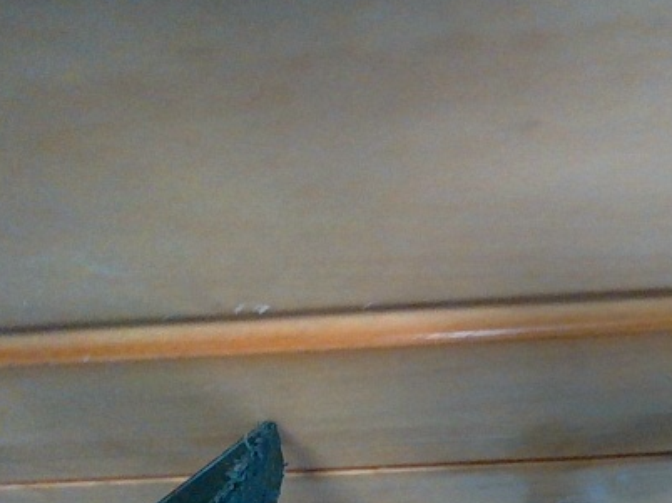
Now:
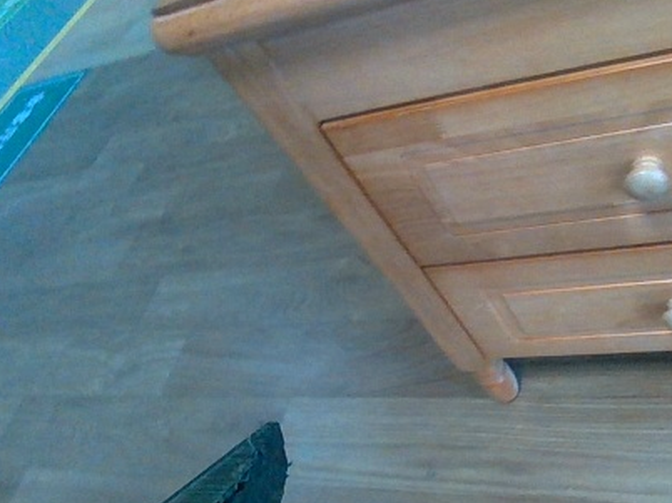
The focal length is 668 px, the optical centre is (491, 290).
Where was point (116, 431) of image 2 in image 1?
out of view
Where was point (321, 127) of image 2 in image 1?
out of view
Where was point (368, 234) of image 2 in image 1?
out of view
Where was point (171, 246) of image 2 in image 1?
out of view
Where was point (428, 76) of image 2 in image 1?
out of view
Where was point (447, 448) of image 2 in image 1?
out of view
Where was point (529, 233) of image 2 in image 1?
out of view
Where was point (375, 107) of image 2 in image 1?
out of view
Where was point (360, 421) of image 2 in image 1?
out of view
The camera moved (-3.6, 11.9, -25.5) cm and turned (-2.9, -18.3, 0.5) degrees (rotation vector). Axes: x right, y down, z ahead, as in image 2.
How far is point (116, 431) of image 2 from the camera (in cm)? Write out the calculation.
Match in image 1: out of view, so can't triangulate
Depth by eye ≈ 92.5 cm
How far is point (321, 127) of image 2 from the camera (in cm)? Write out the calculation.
Match in image 1: out of view, so can't triangulate
Depth by eye ≈ 41.2 cm
